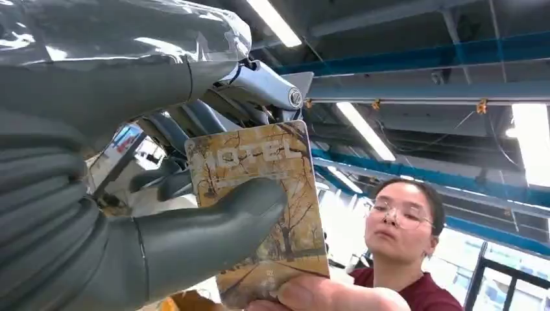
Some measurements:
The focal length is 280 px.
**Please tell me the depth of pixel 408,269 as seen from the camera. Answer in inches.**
That's 22.5 in.

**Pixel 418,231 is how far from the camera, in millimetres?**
Around 562 mm.

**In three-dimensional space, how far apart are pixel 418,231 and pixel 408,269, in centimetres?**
Best guess: 8.3 cm.

